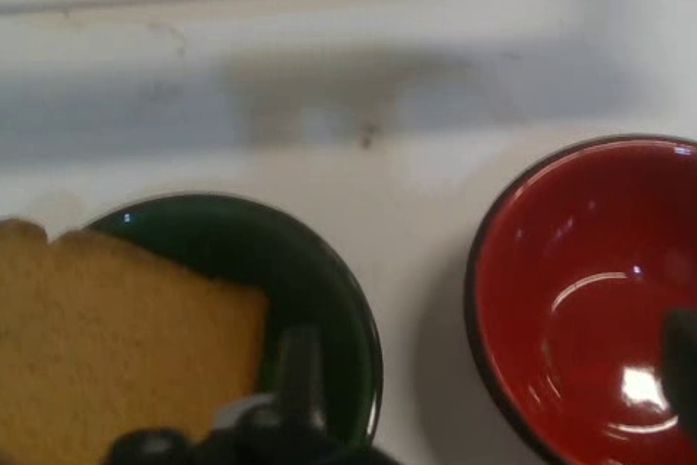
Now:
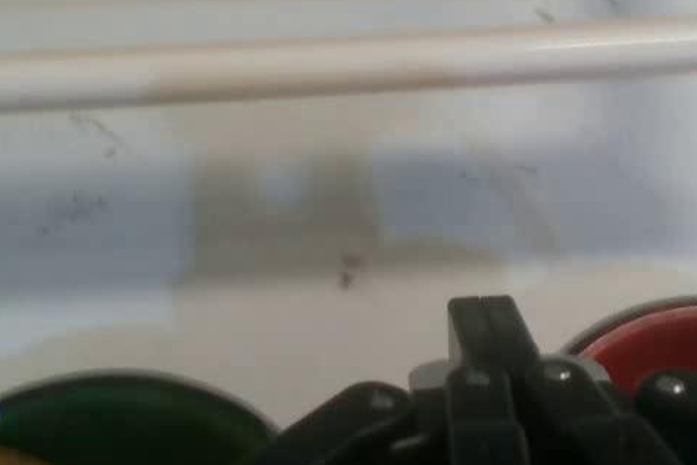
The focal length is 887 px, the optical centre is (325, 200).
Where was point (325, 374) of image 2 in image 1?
[349, 211]
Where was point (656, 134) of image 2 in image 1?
[619, 24]
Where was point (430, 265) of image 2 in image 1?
[431, 131]
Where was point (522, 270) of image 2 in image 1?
[504, 132]
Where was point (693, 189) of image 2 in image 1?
[646, 67]
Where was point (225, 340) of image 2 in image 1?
[273, 188]
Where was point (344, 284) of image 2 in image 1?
[365, 146]
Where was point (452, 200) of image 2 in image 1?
[450, 81]
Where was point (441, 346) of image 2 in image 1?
[438, 190]
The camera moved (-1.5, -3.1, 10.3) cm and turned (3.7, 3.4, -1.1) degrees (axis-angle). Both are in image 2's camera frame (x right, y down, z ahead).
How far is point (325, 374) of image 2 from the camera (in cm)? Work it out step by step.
In image 1: (349, 211)
Lens distortion: small
With the camera's turn undone = (349, 211) rotated by (-3.7, -3.4, 1.1) degrees = (296, 268)
Parallax in y = 268 - 374 = -106 px
Pixels from centre = 268 - 200 = 68 px
Depth = (focal length * move down - pixels from centre * move ahead) / parallax = (887 * (-3.1) - 68 * 10.3) / (-106) = (-2749.7 - 700.4) / (-106) = -3450.1 / (-106) = 32.5 cm
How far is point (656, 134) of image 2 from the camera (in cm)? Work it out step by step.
In image 1: (619, 24)
Lens distortion: small
With the camera's turn undone = (619, 24) rotated by (-3.7, -3.4, 1.1) degrees = (562, 90)
Parallax in x = 562 - 656 = -94 px
Pixels from centre = 562 - 325 = 237 px
Depth = (focal length * move right - pixels from centre * move ahead) / parallax = (887 * (-1.5) - 237 * 10.3) / (-94) = (-1330.5 - 2441.1) / (-94) = -3771.6 / (-94) = 40.1 cm
